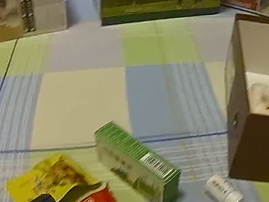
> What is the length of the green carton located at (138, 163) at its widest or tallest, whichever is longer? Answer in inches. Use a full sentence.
The longest side of the green carton located at (138, 163) is approximately 4.9 inches.
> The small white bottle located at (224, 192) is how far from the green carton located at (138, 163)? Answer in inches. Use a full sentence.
The 3D distance between the green carton located at (138, 163) and the small white bottle located at (224, 192) comes to 4.3 inches.
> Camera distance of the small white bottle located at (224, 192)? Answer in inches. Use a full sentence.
From the lens, the small white bottle located at (224, 192) is about 15.8 inches away.
